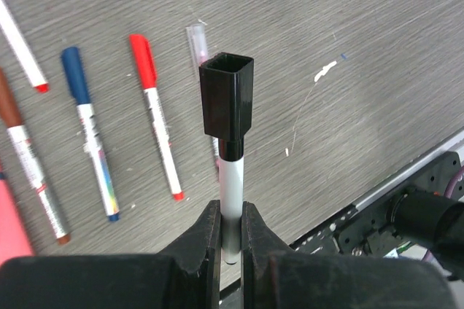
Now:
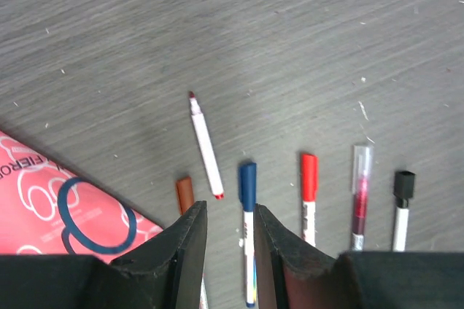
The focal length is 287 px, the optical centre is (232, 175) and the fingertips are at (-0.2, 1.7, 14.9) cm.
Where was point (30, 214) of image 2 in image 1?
out of view
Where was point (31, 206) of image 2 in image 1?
out of view
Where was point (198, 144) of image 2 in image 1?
[1, 32]
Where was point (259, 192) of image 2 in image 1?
[93, 85]
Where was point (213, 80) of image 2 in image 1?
out of view
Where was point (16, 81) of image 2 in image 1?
out of view
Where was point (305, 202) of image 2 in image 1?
[145, 90]
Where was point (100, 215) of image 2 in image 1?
out of view
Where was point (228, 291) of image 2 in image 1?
[87, 209]
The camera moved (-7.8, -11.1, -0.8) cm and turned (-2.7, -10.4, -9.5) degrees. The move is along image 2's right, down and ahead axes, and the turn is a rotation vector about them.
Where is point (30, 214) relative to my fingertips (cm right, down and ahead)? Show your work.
In image 1: out of view, so can't triangulate
Estimated depth ≈ 20.4 cm
Right of the camera ≈ -14.6 cm
Down from the camera ≈ 2.8 cm
From the fingertips = (right, down, depth) − fingertips = (-14.6, 2.8, 20.4) − (-0.2, 1.7, 14.9) = (-14.4, 1.1, 5.5) cm
If I closed now, would that point be between the fingertips? no
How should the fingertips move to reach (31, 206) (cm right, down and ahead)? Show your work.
In image 1: out of view, so can't triangulate
Estimated depth ≈ 20.3 cm
Right of the camera ≈ -14.4 cm
Down from the camera ≈ 2.2 cm
From the fingertips = (right, down, depth) − fingertips = (-14.4, 2.2, 20.3) − (-0.2, 1.7, 14.9) = (-14.2, 0.5, 5.4) cm
If I closed now, would that point be between the fingertips? no
